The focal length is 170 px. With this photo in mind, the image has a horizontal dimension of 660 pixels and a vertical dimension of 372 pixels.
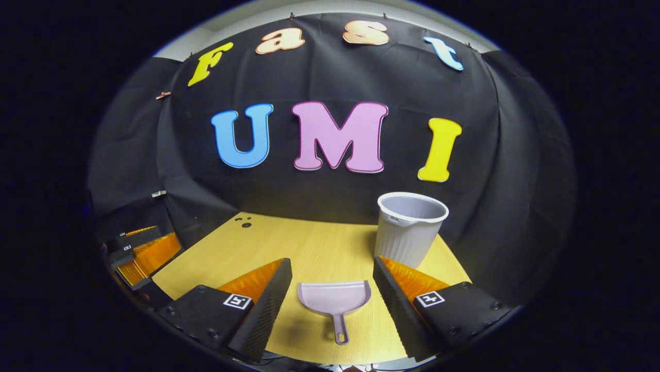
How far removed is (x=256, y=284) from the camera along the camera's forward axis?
0.291ft

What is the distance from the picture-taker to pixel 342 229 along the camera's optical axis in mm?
549

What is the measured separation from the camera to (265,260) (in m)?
0.380

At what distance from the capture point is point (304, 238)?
1.622 ft

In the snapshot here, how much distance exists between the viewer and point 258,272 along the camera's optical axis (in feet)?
0.351

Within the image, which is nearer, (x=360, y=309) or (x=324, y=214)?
(x=360, y=309)

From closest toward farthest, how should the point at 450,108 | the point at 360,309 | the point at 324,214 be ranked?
1. the point at 360,309
2. the point at 450,108
3. the point at 324,214

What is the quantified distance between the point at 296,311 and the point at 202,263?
1.008 feet

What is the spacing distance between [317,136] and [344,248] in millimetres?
373

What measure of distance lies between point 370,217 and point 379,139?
29.8cm

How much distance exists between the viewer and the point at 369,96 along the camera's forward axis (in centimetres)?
37.9

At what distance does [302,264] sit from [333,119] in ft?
1.469

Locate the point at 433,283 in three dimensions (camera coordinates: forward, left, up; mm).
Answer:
(80, -71, -73)

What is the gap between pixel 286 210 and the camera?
593 millimetres

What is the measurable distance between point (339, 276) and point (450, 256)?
1.143ft

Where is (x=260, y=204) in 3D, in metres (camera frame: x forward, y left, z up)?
(0.597, 0.272, -0.063)

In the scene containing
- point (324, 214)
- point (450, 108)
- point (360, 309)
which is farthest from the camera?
point (324, 214)

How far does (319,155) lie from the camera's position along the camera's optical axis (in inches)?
18.93

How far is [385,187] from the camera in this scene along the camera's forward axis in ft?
1.634

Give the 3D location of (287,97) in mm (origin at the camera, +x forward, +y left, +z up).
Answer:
(408, 128, 313)

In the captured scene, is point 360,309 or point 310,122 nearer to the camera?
point 360,309

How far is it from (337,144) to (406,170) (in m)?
0.223
